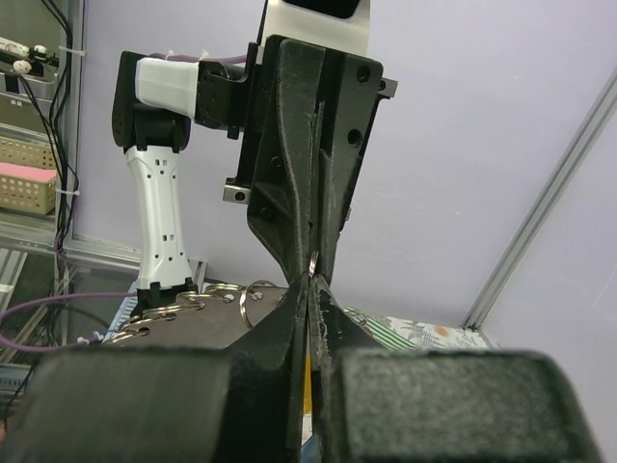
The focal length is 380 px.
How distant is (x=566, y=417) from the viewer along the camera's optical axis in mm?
31

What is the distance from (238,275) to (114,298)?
282 millimetres

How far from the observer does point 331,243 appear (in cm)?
16.8

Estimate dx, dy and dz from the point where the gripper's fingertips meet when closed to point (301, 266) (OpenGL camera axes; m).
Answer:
(-0.004, 0.006, -0.011)

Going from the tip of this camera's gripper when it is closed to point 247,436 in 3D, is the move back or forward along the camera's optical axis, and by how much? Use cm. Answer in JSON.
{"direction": "back", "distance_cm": 11.3}

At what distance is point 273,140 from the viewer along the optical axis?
202mm

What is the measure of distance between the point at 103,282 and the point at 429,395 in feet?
2.702

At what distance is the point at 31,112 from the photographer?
1.077 meters

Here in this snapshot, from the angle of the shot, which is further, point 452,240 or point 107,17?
point 452,240

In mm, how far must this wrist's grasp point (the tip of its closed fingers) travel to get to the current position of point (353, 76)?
107

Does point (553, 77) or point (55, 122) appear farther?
point (553, 77)

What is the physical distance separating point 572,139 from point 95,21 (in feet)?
3.212

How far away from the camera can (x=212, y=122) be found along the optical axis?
0.331 m

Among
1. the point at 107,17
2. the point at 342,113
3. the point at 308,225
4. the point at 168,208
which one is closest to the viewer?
the point at 308,225

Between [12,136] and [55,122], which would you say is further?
[12,136]

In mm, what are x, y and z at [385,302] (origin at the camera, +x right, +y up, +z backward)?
(189, -172, -977)

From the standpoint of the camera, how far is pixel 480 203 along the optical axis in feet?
2.882

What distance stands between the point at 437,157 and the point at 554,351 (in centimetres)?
48.1

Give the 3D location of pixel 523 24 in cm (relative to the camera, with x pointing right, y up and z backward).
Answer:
(40.6, 40.4, -71.3)

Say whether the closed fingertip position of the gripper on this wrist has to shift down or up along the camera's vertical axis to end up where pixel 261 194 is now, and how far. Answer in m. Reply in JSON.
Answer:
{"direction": "up", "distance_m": 0.042}

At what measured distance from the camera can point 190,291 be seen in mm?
532

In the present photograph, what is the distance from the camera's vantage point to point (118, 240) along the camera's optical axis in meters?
0.816

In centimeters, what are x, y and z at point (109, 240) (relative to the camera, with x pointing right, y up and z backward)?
(-43.8, -1.0, -81.1)

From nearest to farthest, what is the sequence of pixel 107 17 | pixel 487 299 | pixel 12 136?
pixel 107 17
pixel 487 299
pixel 12 136

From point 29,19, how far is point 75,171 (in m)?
0.262

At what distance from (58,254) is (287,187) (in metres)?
0.736

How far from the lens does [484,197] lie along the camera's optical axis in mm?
873
